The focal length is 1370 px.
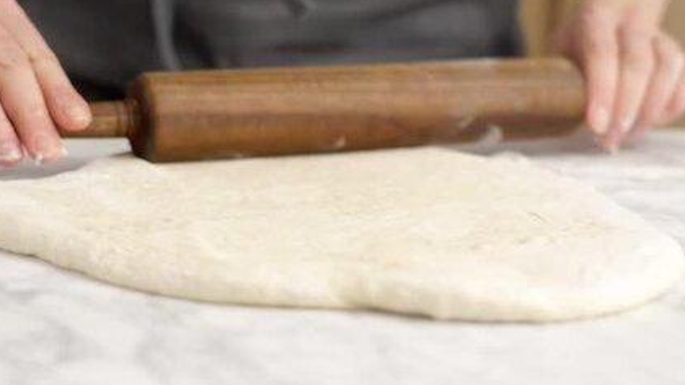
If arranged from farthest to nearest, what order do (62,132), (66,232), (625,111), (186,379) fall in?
1. (625,111)
2. (62,132)
3. (66,232)
4. (186,379)

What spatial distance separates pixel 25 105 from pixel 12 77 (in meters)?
0.02

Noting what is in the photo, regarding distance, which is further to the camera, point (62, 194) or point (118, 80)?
point (118, 80)

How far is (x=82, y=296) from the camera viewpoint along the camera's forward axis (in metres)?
0.67

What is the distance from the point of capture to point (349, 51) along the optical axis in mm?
1229

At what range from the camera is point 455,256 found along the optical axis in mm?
695

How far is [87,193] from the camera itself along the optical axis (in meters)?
0.81

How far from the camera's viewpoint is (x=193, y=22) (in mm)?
1171

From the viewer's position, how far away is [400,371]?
1.89 feet

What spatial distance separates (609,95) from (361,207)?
13.8 inches

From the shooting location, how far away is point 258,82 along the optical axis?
0.92m

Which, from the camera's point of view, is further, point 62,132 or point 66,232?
point 62,132

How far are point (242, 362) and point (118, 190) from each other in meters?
0.27

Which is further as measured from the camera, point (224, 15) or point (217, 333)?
point (224, 15)

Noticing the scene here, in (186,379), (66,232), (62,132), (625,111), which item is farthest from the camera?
(625,111)

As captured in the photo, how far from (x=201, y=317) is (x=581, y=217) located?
0.25 metres

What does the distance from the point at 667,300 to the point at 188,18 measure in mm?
596

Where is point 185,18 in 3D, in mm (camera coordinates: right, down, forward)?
(-134, -148, 1173)

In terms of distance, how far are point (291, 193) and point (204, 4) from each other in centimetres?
38

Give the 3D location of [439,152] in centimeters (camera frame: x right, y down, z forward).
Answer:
(7, -3, 96)

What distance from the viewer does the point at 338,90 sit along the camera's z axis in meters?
0.94

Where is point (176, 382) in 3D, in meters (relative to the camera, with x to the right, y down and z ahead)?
(-0.07, 0.08, 0.56)

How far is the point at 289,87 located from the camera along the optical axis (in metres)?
0.92
